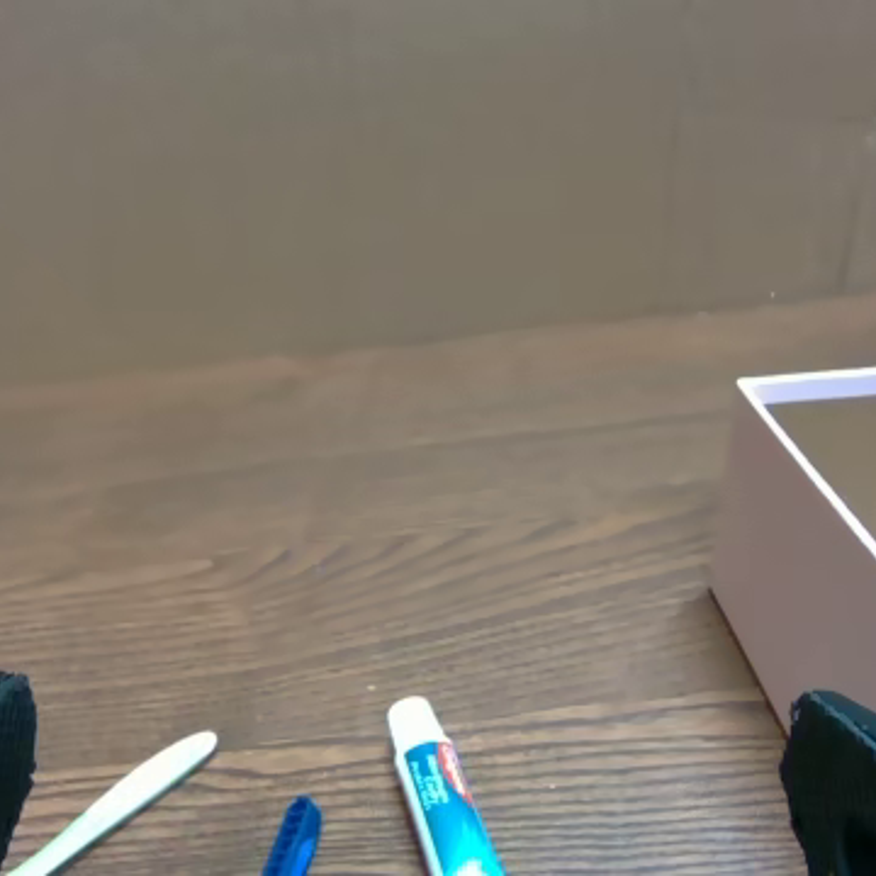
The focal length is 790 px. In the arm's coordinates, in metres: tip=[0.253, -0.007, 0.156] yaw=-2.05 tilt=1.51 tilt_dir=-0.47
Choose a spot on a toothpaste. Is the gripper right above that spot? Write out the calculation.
Toothpaste: at (448, 828)
Where the gripper would land: below the picture
Error right in the picture ≈ 0.002 m
Error up in the picture ≈ 0.083 m
Picture right, in the arm's axes = (cos(yaw), sin(yaw)) = (cos(-2.05), sin(-2.05)) = (-0.461, -0.887)
Picture up, in the arm's axes = (-sin(yaw), cos(yaw)) = (0.887, -0.461)
Move = error right × picture right + error up × picture up = 0.002 × (-0.461, -0.887) + 0.083 × (0.887, -0.461) = (0.073, -0.040) m
Goal = tip + move = (0.253, -0.007) + (0.073, -0.040) = (0.326, -0.047) m
Distance to move = √(0.073² + (-0.040)²) = 0.083 m
Lined up (within 0.02 m)? 0.083 ≥ 0.02, so no
